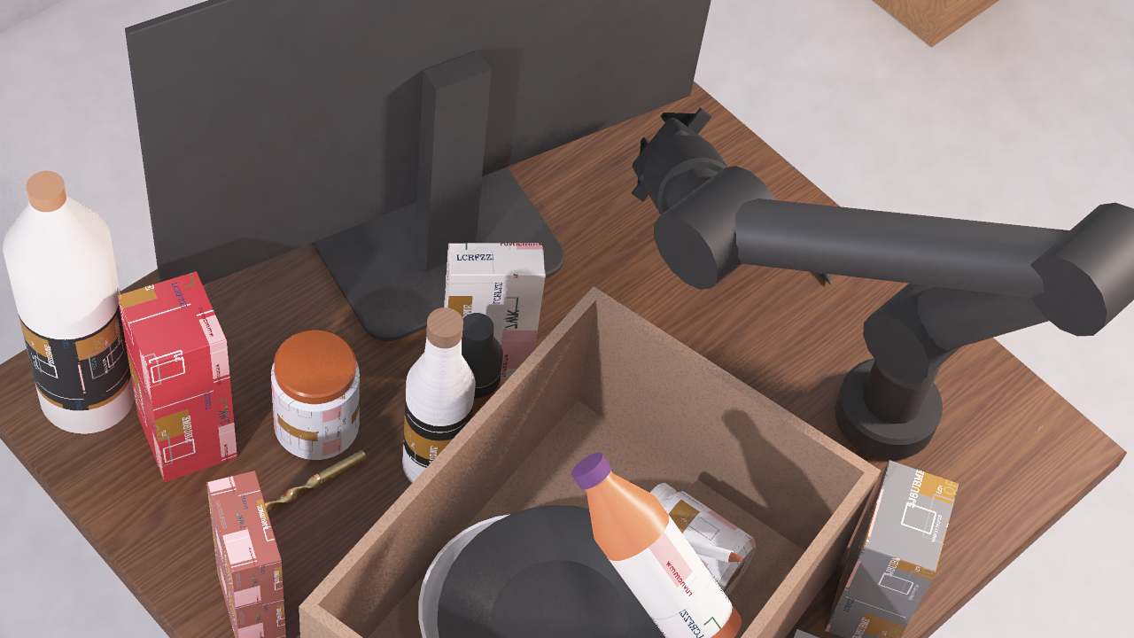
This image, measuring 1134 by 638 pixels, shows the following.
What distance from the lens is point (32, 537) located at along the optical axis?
2.69 m

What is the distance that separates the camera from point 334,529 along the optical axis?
1.75m

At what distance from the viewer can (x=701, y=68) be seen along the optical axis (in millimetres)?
3308

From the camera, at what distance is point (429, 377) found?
1655 mm

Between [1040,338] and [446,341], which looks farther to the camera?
[1040,338]

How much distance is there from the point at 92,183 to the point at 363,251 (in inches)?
49.68

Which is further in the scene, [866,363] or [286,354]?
[866,363]

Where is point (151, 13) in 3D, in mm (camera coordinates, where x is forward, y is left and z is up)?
(3264, 697, 512)

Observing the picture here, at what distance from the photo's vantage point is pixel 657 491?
1726 millimetres

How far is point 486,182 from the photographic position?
1.99 meters

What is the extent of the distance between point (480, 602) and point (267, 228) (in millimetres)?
398

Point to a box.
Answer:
[500, 292]

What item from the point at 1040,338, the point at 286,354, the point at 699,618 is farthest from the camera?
the point at 1040,338

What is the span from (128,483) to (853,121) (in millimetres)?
1812

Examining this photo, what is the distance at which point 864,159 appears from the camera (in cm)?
322.7

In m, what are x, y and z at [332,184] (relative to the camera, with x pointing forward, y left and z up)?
(1.768, 0.213, 0.122)

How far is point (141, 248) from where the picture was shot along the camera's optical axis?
2.99 m

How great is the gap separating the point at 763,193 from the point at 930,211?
159.0cm
